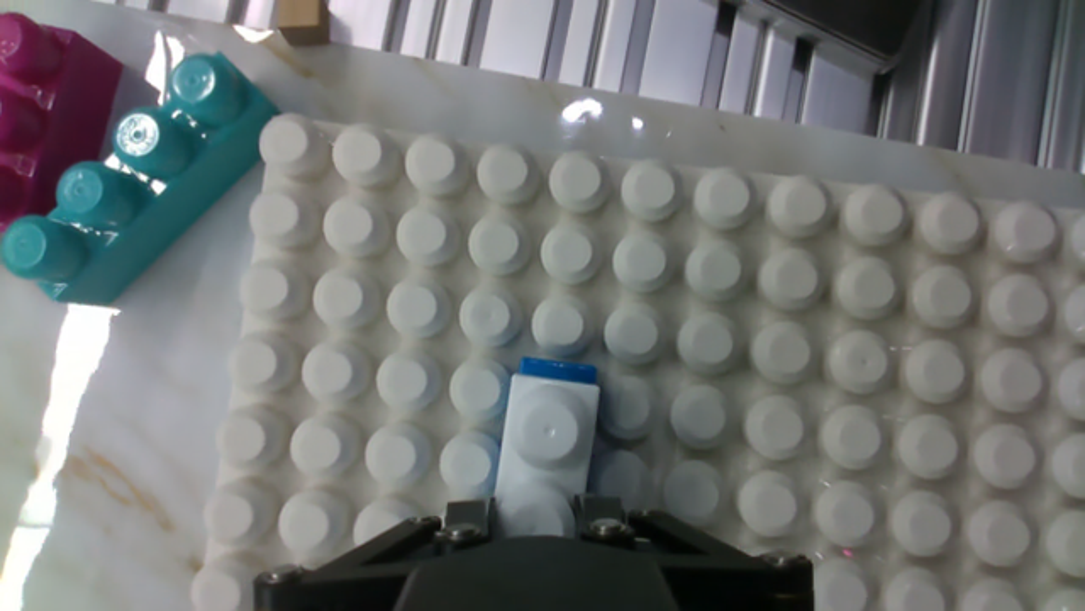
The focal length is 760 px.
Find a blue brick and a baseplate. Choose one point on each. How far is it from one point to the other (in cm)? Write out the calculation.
Blue brick: at (85, 248), depth ≈ 32.9 cm
Baseplate: at (826, 328), depth ≈ 32.9 cm
Offset in the image plane ≈ 31.9 cm
Depth offset = 32.9 − 32.9 = 0.0 cm
Total distance = √(offset in the image plane² + depth offset²) = √(31.9² + 0.0²) = 31.9 cm
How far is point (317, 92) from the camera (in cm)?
37.6
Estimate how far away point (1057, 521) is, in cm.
31.7
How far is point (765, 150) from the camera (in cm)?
36.9
